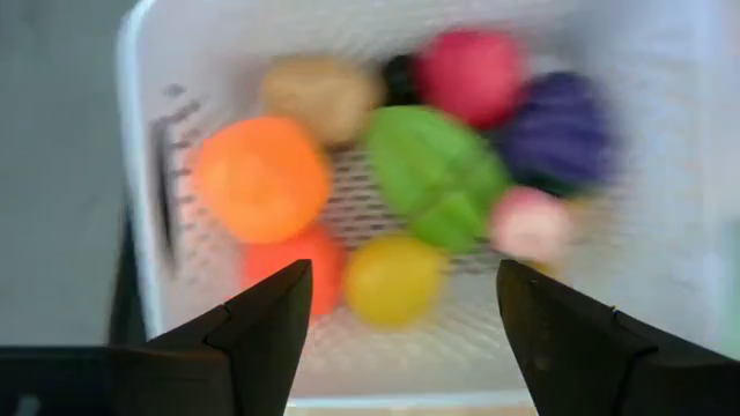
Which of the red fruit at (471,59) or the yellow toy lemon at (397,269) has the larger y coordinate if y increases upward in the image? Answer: the red fruit
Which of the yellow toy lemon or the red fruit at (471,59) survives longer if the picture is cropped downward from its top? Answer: the yellow toy lemon
